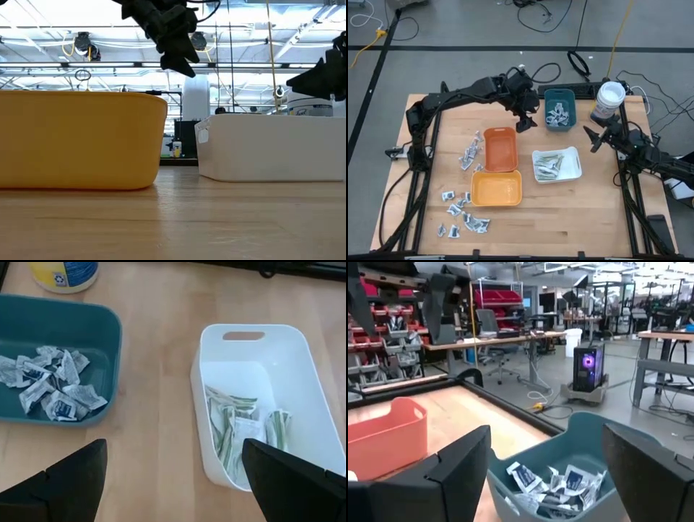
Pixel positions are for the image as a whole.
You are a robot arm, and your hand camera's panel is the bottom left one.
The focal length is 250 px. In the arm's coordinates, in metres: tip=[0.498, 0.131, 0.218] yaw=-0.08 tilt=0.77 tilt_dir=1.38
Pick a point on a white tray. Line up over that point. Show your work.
White tray: at (319, 416)
Where the gripper would land: (141, 489)
Offset right in the image ≈ 0.199 m
Offset up in the image ≈ 0.072 m
Image right, in the arm's axes = (cos(yaw), sin(yaw)) = (cos(-0.08), sin(-0.08)) = (0.997, -0.080)
Image up, in the arm's axes = (-sin(yaw), cos(yaw)) = (0.080, 0.997)
Move = offset right · image right + offset up · image up = 0.199 · (0.997, -0.080) + 0.072 · (0.080, 0.997) = (0.204, 0.056) m
Goal = tip + move = (0.498, 0.131) + (0.204, 0.056) = (0.702, 0.187) m
Distance to move = √(0.204² + 0.056²) = 0.212 m
Lined up before the move (within 0.02 m)? 0.212 ≥ 0.02, so no
